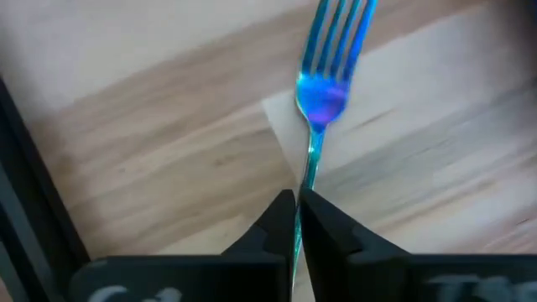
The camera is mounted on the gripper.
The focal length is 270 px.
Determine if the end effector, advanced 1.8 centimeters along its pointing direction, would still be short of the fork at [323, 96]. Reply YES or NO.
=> YES
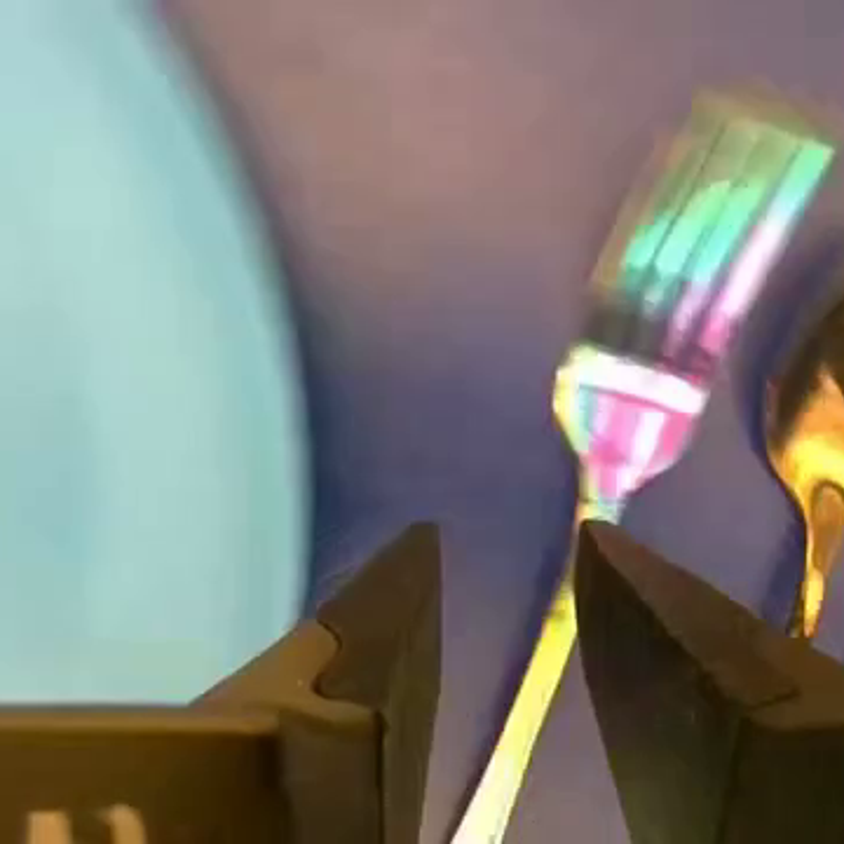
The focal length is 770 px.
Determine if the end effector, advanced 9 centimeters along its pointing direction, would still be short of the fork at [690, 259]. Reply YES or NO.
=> NO
